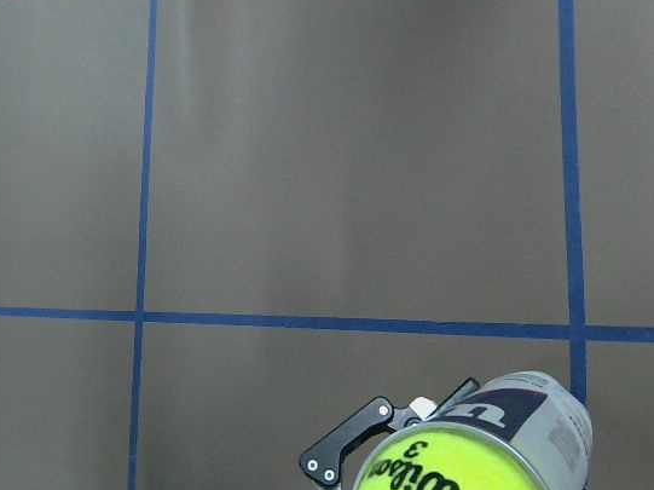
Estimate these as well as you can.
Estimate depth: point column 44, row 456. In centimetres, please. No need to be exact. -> 61
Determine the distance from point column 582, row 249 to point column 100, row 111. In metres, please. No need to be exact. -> 0.51
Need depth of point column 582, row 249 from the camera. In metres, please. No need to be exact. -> 0.38
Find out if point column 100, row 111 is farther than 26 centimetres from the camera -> yes
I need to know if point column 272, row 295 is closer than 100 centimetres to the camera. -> yes
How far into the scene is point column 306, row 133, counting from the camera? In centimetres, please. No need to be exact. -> 49
